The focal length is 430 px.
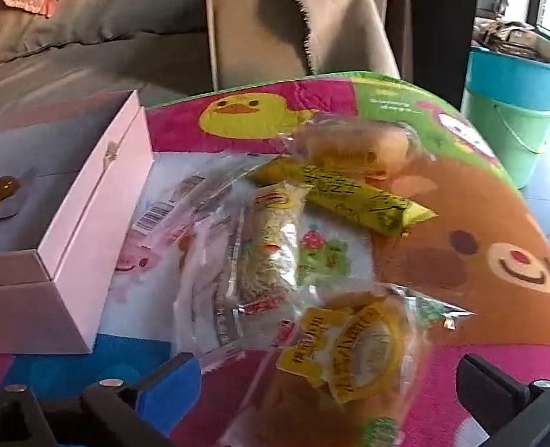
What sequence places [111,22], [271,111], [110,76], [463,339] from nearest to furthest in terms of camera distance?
[463,339] → [271,111] → [110,76] → [111,22]

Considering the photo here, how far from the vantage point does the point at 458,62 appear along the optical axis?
1118mm

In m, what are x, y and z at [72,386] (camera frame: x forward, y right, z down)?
(0.192, -0.103, 0.078)

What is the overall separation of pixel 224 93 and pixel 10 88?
746 mm

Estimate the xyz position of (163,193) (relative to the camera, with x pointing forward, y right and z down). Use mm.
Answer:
(329, -85, -23)

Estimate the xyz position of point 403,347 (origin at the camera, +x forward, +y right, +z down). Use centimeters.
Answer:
(15.3, 4.7, 4.5)

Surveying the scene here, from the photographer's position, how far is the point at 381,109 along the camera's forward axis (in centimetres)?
42.9

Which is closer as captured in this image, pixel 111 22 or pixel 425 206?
pixel 425 206

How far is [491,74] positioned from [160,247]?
46.80 inches

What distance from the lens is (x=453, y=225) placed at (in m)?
0.268

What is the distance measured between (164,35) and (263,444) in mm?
1183

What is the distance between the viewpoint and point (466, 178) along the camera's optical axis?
322 millimetres

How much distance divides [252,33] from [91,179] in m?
0.498

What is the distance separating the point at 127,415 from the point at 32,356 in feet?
0.560

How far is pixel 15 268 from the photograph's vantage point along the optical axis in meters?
0.164

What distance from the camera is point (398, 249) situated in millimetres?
256

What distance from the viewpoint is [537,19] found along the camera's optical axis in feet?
9.301

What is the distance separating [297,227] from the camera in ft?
0.843

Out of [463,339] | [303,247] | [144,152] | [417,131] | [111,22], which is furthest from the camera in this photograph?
[111,22]

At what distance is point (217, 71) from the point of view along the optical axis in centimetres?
69.7

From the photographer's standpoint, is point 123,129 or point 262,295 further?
point 123,129

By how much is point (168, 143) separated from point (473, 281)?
0.956 ft

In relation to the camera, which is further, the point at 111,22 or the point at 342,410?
the point at 111,22
